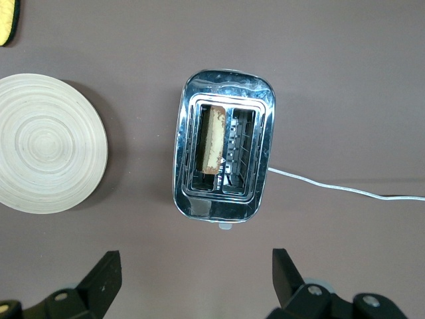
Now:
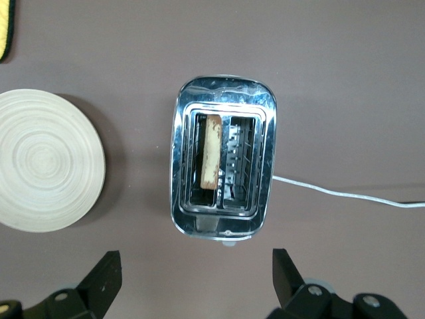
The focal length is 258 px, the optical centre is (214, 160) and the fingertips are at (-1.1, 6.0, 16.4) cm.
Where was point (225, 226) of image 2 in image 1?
[223, 210]
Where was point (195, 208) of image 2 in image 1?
[196, 192]
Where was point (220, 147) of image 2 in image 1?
[223, 135]
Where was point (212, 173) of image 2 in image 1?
[215, 158]
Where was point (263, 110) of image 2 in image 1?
[263, 104]
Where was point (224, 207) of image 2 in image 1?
[223, 191]
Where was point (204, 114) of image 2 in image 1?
[207, 105]
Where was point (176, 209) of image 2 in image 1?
[178, 193]
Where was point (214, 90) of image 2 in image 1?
[219, 84]
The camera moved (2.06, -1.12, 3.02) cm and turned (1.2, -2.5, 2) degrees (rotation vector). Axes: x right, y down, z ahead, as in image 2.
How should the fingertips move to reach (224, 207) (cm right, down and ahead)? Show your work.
Match in image 1: (223, 191)
Lens distortion: small
Corrected for the turn = (223, 191) rotated by (-1.2, 2.5, -2) degrees = (236, 196)
Disparity in x = 236 − 224 = 12 px
Pixels from centre = 236 − 214 = 22 px
Depth = (focal length × move right − pixels from centre × move ahead) ÷ disparity = (258 × 2.06 − 22 × 3.02) ÷ 12 = (531.48 − 66.44) ÷ 12 = 465.04 ÷ 12 = 38.8 cm
Right of the camera = (x − centre x) × depth ÷ focal length = (224 − 214) × 38.8 ÷ 258 = 1.5 cm
Down from the camera = (y − centre y) × depth ÷ focal length = (207 − 160) × 38.8 ÷ 258 = 7.1 cm
Offset = (right, down, depth) − fingertips = (1.5, 7.1, 38.8) − (-1.1, 6.0, 16.4) = (2.6, 1.1, 22.4) cm
Between the fingers? no
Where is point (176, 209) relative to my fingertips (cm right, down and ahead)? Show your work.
Match in image 1: (178, 193)
Lens distortion: small
Corrected for the turn = (178, 193) rotated by (-1.2, 2.5, -2) degrees = (191, 199)
Disparity in x = 191 − 176 = 15 px
Pixels from centre = 191 − 214 = -23 px
Depth = (focal length × move right − pixels from centre × move ahead) ÷ disparity = (258 × 2.06 − (-23) × 3.02) ÷ 15 = (531.48 − (-69.46)) ÷ 15 = 600.94 ÷ 15 = 40.1 cm
Right of the camera = (x − centre x) × depth ÷ focal length = (176 − 214) × 40.1 ÷ 258 = -5.9 cm
Down from the camera = (y − centre y) × depth ÷ focal length = (209 − 160) × 40.1 ÷ 258 = 7.6 cm
Offset = (right, down, depth) − fingertips = (-5.9, 7.6, 40.1) − (-1.1, 6.0, 16.4) = (-4.8, 1.6, 23.7) cm
Between the fingers? no
